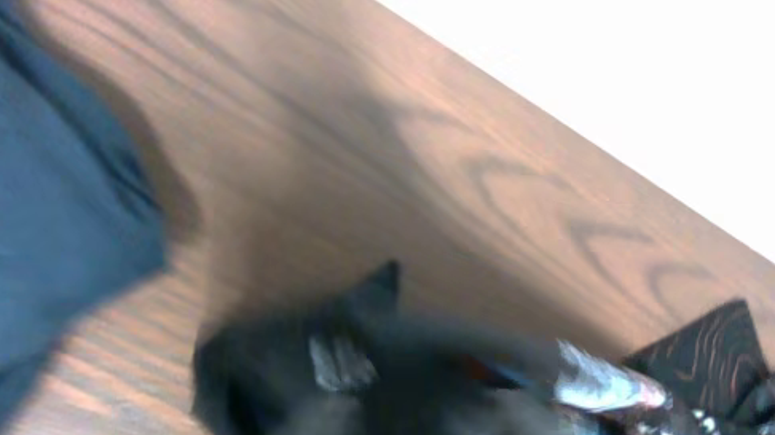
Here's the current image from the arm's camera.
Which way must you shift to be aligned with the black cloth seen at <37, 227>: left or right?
left

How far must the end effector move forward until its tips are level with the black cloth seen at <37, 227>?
approx. 12.0 cm

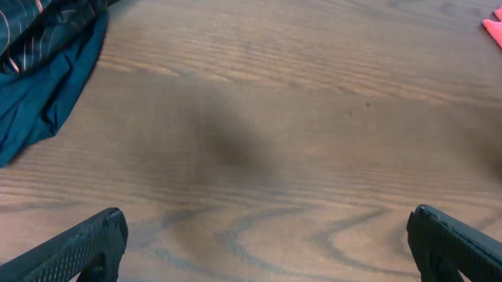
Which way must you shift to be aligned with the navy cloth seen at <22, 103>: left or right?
left

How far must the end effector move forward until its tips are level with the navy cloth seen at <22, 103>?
approx. 22.2 cm

